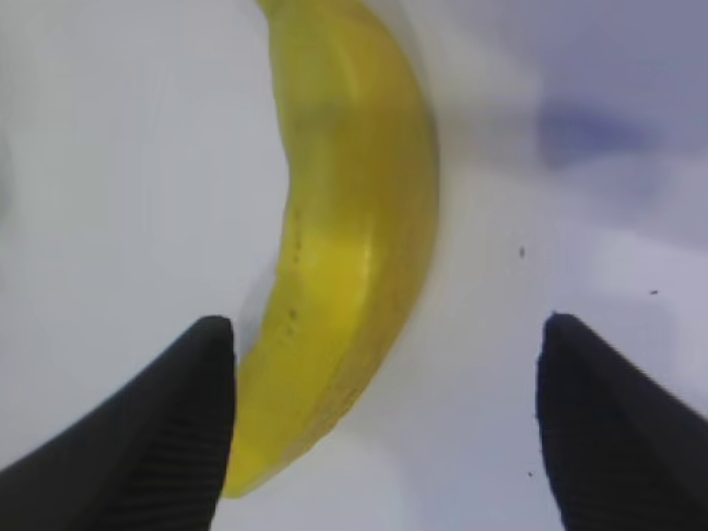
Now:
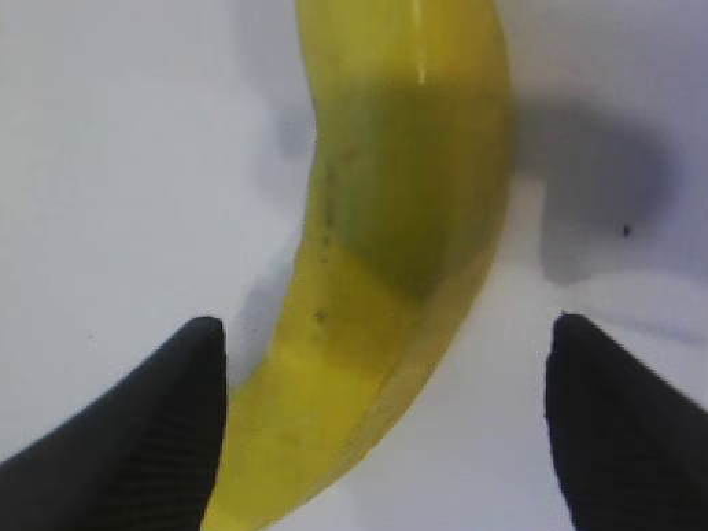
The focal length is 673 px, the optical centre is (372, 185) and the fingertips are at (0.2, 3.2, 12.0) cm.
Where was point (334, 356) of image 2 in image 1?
[303, 344]
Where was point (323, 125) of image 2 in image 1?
[293, 175]
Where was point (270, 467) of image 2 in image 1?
[261, 431]
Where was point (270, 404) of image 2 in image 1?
[259, 381]
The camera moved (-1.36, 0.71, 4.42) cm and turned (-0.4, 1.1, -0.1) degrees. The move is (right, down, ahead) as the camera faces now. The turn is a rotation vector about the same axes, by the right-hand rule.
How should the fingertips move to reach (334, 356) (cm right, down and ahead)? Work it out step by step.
Match in image 1: (303, 344)
Lens distortion: small
Corrected for the turn = (303, 344) rotated by (0.4, -1.1, 0.1) degrees = (290, 339)
Parallax in x = 290 - 334 = -44 px
Pixels from centre = 290 - 372 = -82 px
Depth = (focal length × move right - pixels from centre × move ahead) / parallax = (673 × (-1.36) - (-82) × 4.42) / (-44) = (-915.28 - (-362.44)) / (-44) = -552.84 / (-44) = 12.6 cm
Right of the camera = (x - centre x) × depth / focal length = (334 - 372) × 12.6 / 673 = -0.7 cm
Down from the camera = (y - centre y) × depth / focal length = (356 - 185) × 12.6 / 673 = 3.2 cm
From the fingertips = (right, down, depth) - fingertips = (-0.7, 3.2, 12.6) - (0.2, 3.2, 12.0) = (-0.9, 0.0, 0.6) cm
Would the fingertips close on that exact spot? maybe
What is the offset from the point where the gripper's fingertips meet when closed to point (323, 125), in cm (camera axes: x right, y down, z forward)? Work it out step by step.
Match in image 1: (293, 175)
Lens distortion: small
Corrected for the turn = (293, 175) rotated by (0.4, -1.1, 0.1) degrees = (280, 170)
Parallax in y = 170 - 125 = 45 px
Pixels from centre = 170 - 185 = -15 px
Depth = (focal length × move down - pixels from centre × move ahead) / parallax = (673 × 0.71 - (-15) × 4.42) / 45 = (477.83 - (-66.3)) / 45 = 544.13 / 45 = 12.1 cm
Right of the camera = (x - centre x) × depth / focal length = (323 - 372) × 12.1 / 673 = -0.9 cm
Down from the camera = (y - centre y) × depth / focal length = (125 - 185) × 12.1 / 673 = -1.1 cm
From the fingertips = (right, down, depth) - fingertips = (-0.9, -1.1, 12.1) - (0.2, 3.2, 12.0) = (-1.1, -4.3, 0.1) cm
Would the fingertips close on that exact spot? no
